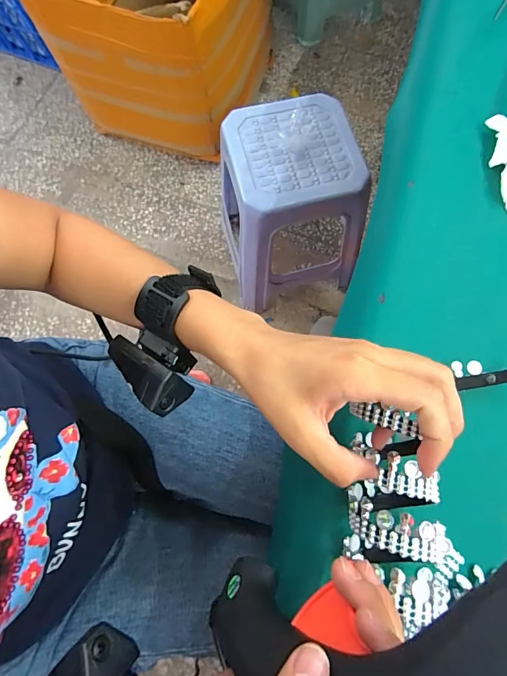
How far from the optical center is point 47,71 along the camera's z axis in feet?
4.388

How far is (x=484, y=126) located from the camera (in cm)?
32.0

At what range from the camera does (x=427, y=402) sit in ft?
0.597

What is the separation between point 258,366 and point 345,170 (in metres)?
0.613

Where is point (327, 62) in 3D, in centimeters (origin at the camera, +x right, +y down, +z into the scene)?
(27.8, -101.9, 131.4)

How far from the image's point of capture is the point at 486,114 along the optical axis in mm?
322

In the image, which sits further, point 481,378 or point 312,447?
point 481,378

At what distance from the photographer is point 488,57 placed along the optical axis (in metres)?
0.338

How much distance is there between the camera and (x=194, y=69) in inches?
34.82

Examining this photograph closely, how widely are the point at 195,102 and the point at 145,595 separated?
1044 millimetres

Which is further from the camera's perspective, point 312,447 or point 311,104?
point 311,104

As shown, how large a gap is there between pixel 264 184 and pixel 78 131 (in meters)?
0.915

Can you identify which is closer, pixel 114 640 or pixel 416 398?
pixel 416 398

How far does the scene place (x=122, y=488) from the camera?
39.7 centimetres

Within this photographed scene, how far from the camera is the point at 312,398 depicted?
0.206 m

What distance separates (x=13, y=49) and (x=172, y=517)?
1705 mm

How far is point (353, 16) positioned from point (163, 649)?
183.5cm

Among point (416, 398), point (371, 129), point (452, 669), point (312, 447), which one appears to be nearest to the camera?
point (452, 669)

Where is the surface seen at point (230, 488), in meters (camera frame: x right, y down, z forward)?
(-0.020, 0.149, 0.403)

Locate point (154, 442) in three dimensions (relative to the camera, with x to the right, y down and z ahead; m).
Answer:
(-0.100, 0.106, 0.419)

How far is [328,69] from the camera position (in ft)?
4.265

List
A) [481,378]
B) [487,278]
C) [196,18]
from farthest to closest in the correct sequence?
[196,18]
[487,278]
[481,378]

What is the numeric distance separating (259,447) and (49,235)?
0.269 metres
